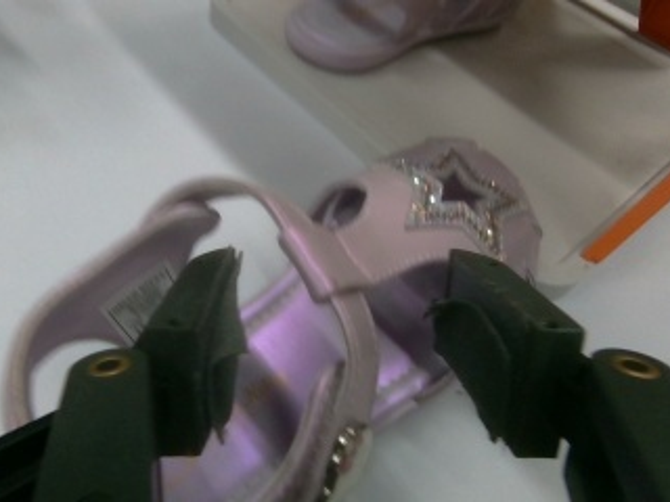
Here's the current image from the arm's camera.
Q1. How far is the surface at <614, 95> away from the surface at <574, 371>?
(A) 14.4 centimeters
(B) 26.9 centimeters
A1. B

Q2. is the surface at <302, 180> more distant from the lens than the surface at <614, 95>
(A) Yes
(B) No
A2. B

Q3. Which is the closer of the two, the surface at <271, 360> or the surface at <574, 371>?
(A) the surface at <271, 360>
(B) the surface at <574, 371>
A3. B

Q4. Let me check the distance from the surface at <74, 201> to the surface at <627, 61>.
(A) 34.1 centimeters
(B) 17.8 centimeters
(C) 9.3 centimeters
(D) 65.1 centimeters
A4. A

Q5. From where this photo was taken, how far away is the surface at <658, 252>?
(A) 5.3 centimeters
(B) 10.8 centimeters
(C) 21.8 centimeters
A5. C

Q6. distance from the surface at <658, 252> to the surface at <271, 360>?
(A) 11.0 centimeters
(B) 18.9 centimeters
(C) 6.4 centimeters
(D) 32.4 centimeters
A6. B

